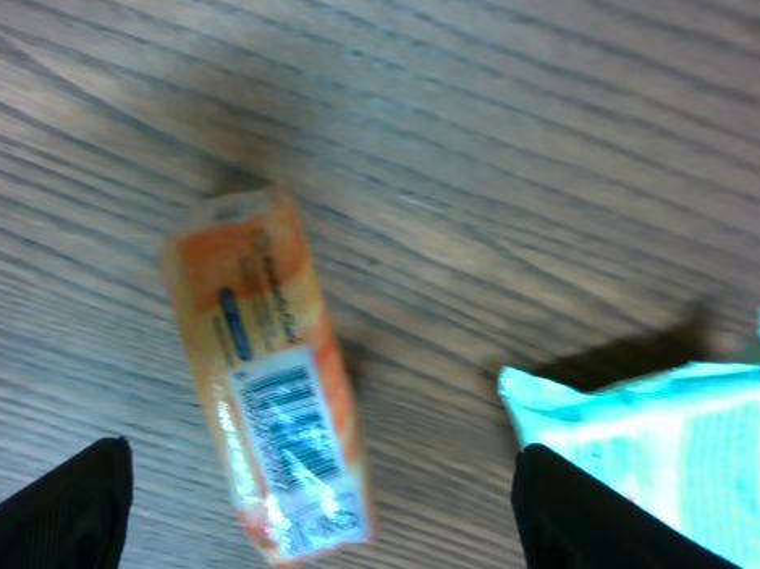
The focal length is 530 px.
1. which way to nudge the arm for the packet at (684, 437), left or right
Tell me briefly.
Confirmed: right.
2. Approach-axis distance from fingertips to the packet at (684, 437), please. Tell me briefly.
It's 1.6 inches.
